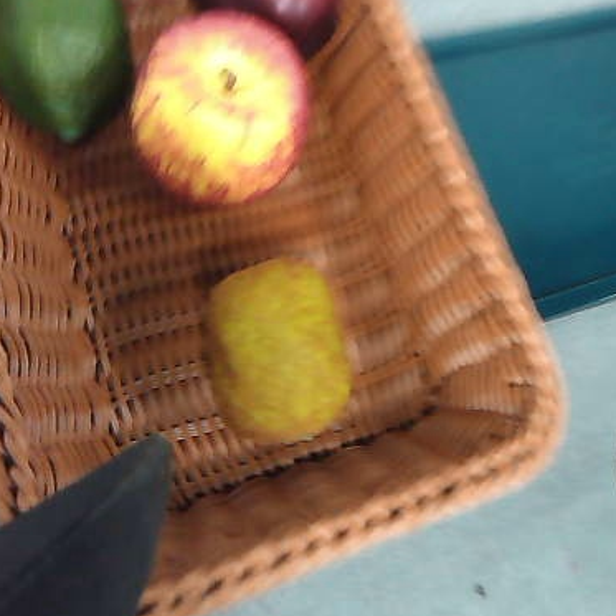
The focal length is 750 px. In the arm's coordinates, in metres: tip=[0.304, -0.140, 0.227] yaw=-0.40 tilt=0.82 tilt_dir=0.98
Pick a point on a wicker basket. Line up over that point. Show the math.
Wicker basket: pixel (494, 304)
Going straight down, the gripper lands at: (317, 538)
Offset right in the image ≈ 0.066 m
Offset up in the image ≈ 0.090 m
Image right, in the arm's axes = (cos(yaw), sin(yaw)) = (cos(-0.40), sin(-0.40)) = (0.921, -0.389)
Image up, in the arm's axes = (-sin(yaw), cos(yaw)) = (0.389, 0.921)
Move = offset right × image right + offset up × image up = 0.066 × (0.921, -0.389) + 0.090 × (0.389, 0.921) = (0.096, 0.057) m
Goal = tip + move = (0.304, -0.140) + (0.096, 0.057) = (0.400, -0.083) m
Distance to move = √(0.096² + 0.057²) = 0.112 m
Lined up already (within 0.02 m)? 0.112 ≥ 0.02, so no
